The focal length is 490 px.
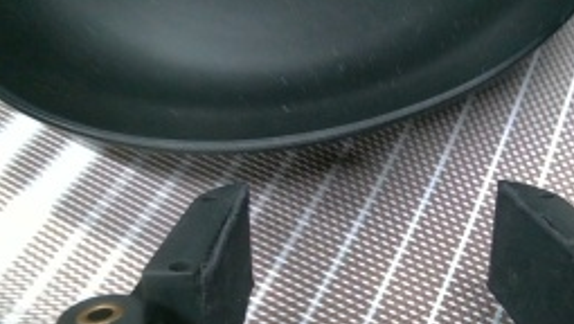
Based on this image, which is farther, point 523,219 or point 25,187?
point 25,187

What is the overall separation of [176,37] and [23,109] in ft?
0.178

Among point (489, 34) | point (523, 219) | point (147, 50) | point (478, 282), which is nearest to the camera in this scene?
point (523, 219)

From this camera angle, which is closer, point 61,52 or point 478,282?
point 478,282

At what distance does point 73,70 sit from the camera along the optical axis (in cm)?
14.6

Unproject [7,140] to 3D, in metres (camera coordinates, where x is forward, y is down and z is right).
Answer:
(0.153, -0.006, -0.082)

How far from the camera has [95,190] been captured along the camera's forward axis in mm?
139

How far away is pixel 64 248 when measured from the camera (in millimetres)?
130

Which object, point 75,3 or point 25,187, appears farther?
point 75,3

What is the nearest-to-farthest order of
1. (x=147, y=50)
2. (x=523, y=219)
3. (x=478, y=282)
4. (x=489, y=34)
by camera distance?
(x=523, y=219), (x=478, y=282), (x=489, y=34), (x=147, y=50)

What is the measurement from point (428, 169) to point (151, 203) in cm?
7.5

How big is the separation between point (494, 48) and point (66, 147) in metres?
0.124

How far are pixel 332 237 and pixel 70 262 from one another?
66mm

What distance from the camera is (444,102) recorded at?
0.360 feet

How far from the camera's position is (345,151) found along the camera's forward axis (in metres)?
0.135

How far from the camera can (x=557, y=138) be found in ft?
0.420

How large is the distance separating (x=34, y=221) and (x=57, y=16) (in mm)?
68

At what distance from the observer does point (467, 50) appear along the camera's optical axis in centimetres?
13.3

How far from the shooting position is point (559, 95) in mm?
135

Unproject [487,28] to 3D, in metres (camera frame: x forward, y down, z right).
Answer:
(0.138, -0.039, 0.058)

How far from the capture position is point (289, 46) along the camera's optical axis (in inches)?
5.97

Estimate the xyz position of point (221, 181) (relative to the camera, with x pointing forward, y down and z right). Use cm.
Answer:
(13.5, 0.5, -1.7)

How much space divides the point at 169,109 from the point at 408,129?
66 mm
